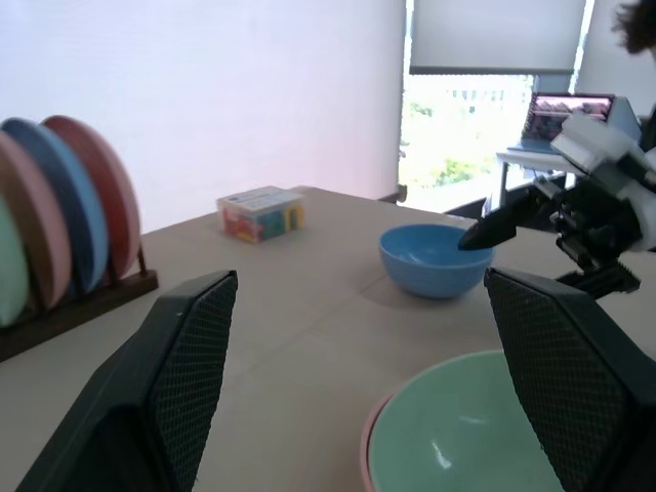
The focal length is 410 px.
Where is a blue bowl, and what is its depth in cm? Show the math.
Pixel: (408, 265)
Endpoints: (382, 261), (491, 261)
Size in pixels = 491 - 382 = 109 px
Actual size ≈ 11.5 cm
Depth = focal length · actual size / size in pixels = 410 · 11.5 / 109 = 43.3 cm
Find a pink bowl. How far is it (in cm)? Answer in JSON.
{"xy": [381, 404], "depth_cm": 25.1}
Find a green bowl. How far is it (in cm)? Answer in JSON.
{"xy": [432, 435], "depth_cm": 24.8}
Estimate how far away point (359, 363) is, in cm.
36.2
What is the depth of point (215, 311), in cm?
8.6
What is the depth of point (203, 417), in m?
0.08
